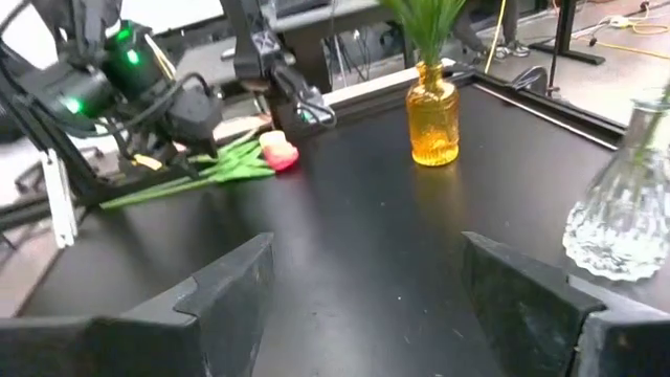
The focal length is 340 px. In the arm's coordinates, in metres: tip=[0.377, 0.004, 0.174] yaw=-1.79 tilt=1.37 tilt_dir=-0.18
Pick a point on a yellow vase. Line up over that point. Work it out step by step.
Yellow vase: pixel (433, 93)
Spot straight below the gripper: below the picture
Gap right in the picture ~ 0.088 m
Gap up in the picture ~ 0.331 m
Picture right, in the arm's axes = (cos(yaw), sin(yaw)) = (cos(-1.79), sin(-1.79)) = (-0.217, -0.976)
Picture up, in the arm's axes = (-sin(yaw), cos(yaw)) = (0.976, -0.217)
Move = gap right * picture right + gap up * picture up = 0.088 * (-0.217, -0.976) + 0.331 * (0.976, -0.217) = (0.304, -0.158) m
Target = tip + move = (0.377, 0.004) + (0.304, -0.158) = (0.681, -0.154) m
Length of the move = sqrt(0.304**2 + (-0.158)**2) = 0.343 m
Lined up already (within 0.02 m)? 0.343 >= 0.02, so no
